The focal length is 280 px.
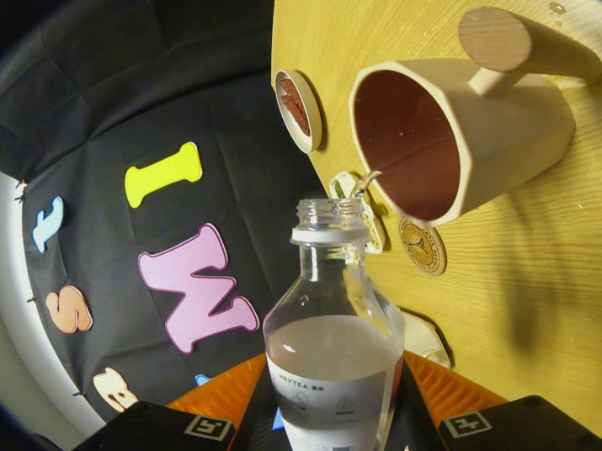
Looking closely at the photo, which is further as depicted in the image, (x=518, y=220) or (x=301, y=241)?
(x=518, y=220)

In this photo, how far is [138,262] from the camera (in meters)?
0.776

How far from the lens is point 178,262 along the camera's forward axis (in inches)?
30.13

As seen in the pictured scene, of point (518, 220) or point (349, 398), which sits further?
point (518, 220)

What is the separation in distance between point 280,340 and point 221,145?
869 mm

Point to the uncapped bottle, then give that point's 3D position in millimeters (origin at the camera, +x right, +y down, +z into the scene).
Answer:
(332,366), at (10, 59, 89)

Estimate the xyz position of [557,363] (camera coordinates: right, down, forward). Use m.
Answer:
(0.233, 0.146, 0.137)

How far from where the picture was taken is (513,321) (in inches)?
7.87

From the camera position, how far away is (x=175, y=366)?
2.295 feet

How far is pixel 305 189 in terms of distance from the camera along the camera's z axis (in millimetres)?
800

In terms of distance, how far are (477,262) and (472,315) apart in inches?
3.71

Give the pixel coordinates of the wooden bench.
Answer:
[594, 264]

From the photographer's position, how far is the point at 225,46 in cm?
77.9

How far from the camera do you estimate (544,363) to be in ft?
0.513

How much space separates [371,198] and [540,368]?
1.194 feet

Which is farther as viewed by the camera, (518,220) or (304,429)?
(518,220)

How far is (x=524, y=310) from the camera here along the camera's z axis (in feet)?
0.597

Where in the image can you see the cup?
(458,135)

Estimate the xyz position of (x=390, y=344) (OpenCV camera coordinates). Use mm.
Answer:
(34, 54, 94)

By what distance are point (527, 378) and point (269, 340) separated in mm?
305
